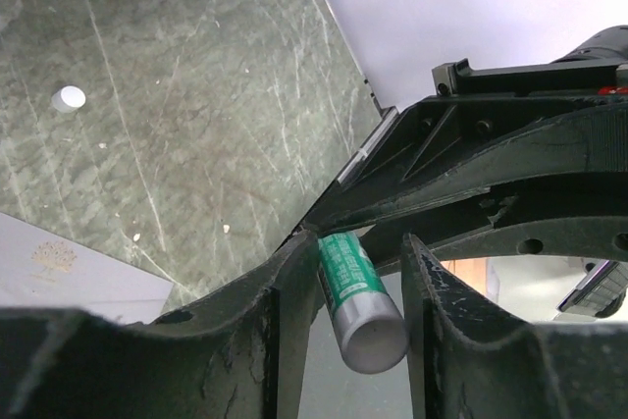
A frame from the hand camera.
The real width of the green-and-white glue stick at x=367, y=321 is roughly 0.7 inches.
